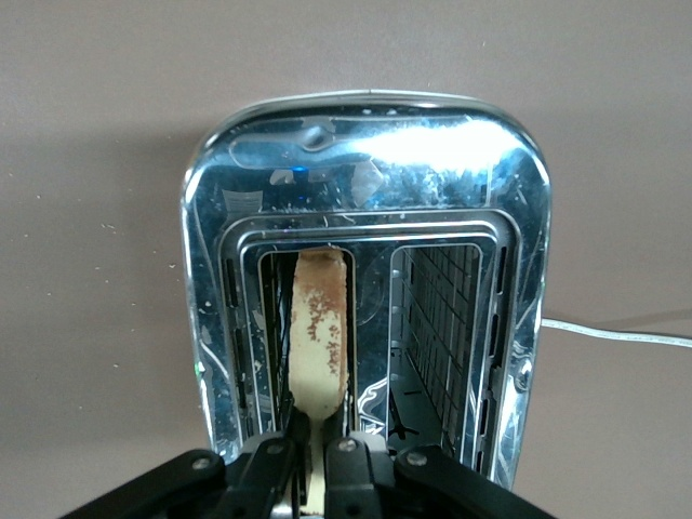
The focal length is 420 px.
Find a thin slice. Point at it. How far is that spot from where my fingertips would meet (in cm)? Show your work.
Where the fingertips would meet: at (321, 413), depth ≈ 16.4 cm
Thin slice: at (320, 336), depth ≈ 13.8 cm
Ahead = object depth - fingertip depth = 13.8 - 16.4 = -2.6 cm
Right of the fingertips ≈ 0.2 cm
Down from the fingertips ≈ -3.5 cm
Distance = √(ahead² + right² + down²) = √((-2.6)² + 0.2² + (-3.5)²) = 4.4 cm
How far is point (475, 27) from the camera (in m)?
0.308
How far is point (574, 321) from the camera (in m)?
0.399
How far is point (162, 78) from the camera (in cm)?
30.0
